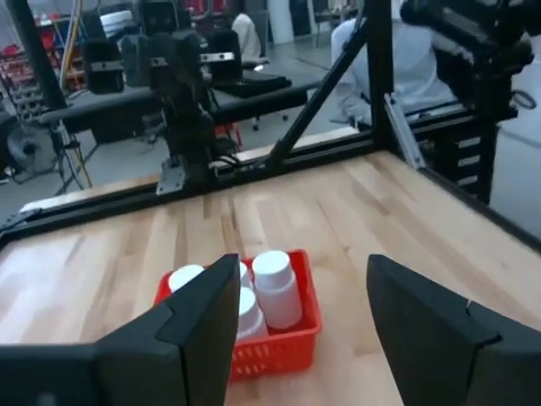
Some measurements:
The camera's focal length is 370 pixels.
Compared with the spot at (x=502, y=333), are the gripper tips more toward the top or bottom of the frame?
top
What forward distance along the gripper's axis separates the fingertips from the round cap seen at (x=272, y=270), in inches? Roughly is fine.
8 inches
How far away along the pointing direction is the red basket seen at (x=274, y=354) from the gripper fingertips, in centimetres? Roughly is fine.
16 centimetres
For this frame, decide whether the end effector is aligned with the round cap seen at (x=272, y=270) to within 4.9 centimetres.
no
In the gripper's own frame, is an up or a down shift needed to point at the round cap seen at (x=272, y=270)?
down
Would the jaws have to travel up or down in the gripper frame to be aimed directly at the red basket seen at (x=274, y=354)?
down
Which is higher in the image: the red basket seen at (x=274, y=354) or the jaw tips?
the jaw tips
